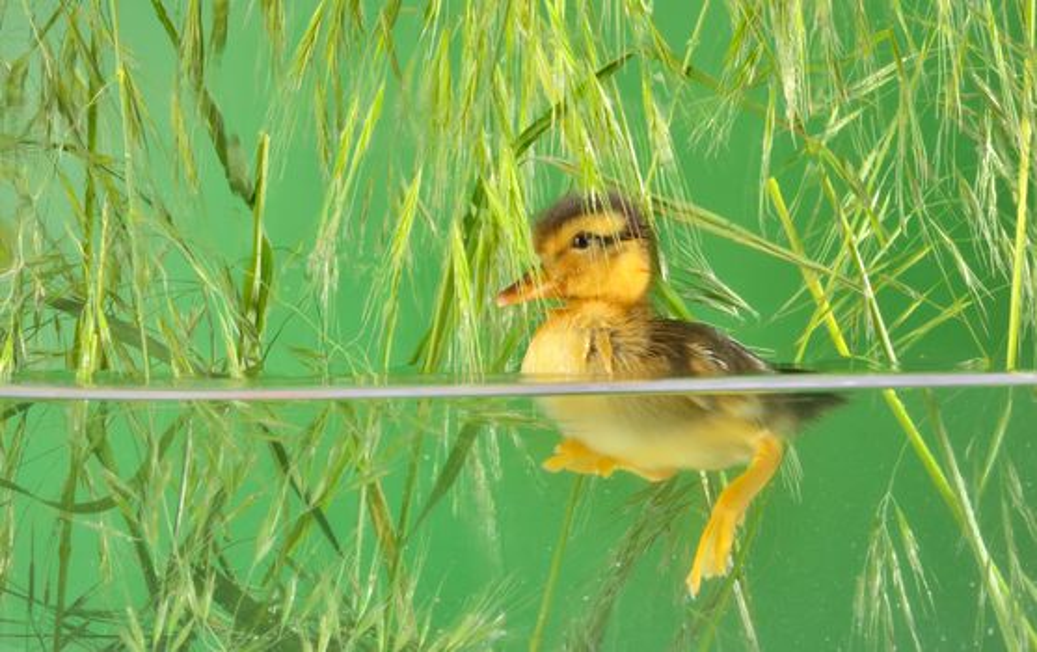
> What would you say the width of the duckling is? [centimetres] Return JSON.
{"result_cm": 6.3}
